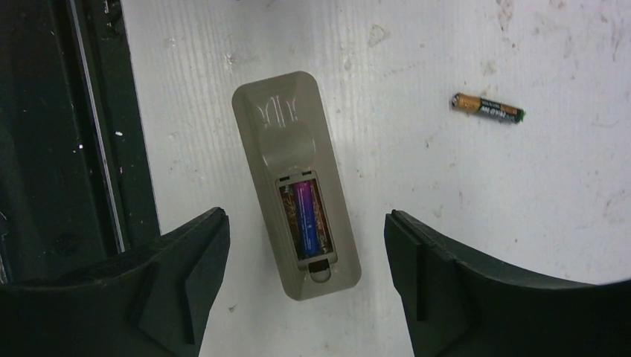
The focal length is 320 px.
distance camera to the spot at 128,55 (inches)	7.5
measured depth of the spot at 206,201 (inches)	7.9
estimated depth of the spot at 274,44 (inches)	7.5
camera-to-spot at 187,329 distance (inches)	4.2
